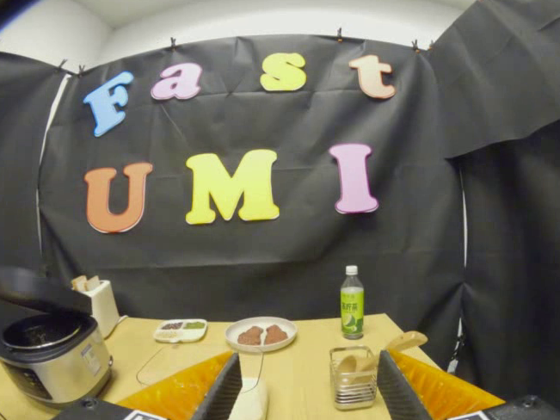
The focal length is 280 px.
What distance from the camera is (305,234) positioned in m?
1.00

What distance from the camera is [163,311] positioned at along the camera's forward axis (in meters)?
0.95

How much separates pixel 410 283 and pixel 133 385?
99.1cm

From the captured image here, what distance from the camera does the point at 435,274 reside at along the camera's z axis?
3.037 ft

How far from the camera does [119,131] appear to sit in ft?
3.37

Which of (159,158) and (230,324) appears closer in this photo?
(230,324)

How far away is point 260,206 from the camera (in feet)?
3.41

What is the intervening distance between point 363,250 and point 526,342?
0.74 m

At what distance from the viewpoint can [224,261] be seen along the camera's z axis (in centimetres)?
99.6

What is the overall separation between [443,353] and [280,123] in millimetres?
1331

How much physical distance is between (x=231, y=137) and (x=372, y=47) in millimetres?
885

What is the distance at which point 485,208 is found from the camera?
0.81 meters

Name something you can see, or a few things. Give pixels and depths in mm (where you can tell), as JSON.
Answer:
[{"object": "green bottle", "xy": [352, 304], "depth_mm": 647}, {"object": "toaster", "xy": [103, 299], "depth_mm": 696}, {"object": "wire chopstick holder", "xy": [352, 379]}, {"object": "silver rice cooker", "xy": [53, 356]}, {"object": "small divided tray", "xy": [180, 330], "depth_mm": 728}, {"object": "rice box", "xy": [247, 402], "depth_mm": 341}]

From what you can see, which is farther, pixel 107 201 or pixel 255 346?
pixel 107 201

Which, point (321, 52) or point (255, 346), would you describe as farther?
point (321, 52)

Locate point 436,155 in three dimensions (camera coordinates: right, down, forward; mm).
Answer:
(639, -284, 996)

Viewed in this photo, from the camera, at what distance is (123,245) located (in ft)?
3.14

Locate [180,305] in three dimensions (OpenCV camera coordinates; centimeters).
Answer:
(-40.0, 40.8, 96.3)
